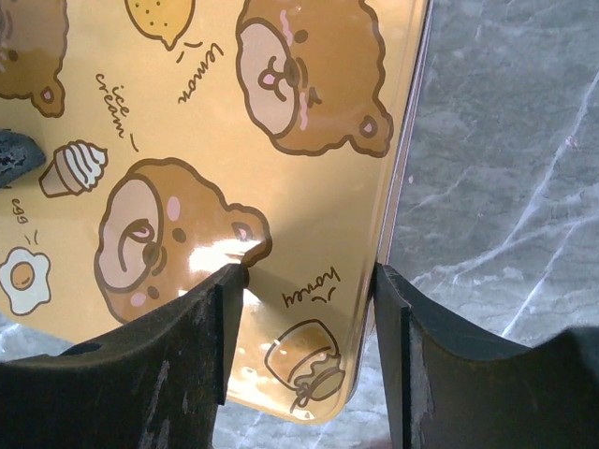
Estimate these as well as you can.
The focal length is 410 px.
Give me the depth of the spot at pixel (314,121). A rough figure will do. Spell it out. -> One hundred thirty-one millimetres.
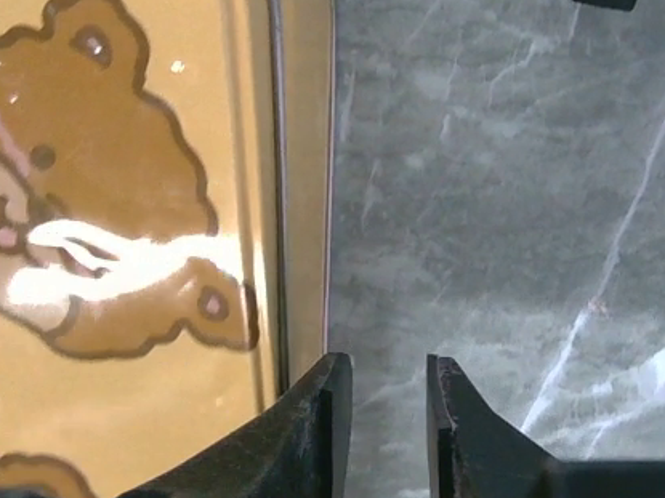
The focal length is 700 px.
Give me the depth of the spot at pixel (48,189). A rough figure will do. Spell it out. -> One hundred twenty-two millimetres.
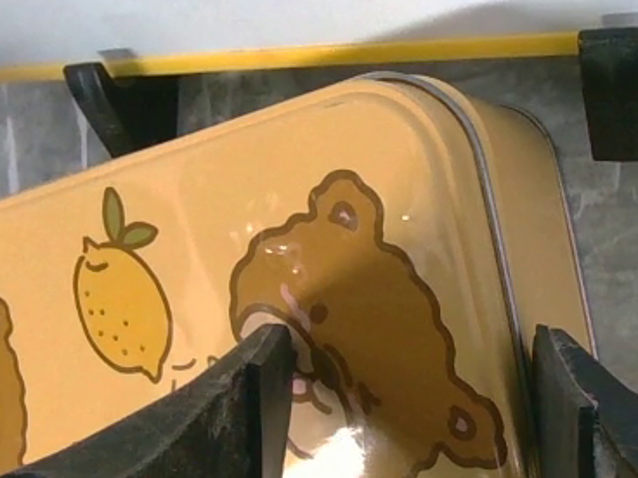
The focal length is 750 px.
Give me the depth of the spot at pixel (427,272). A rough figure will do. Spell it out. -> One hundred thirty-four millimetres.
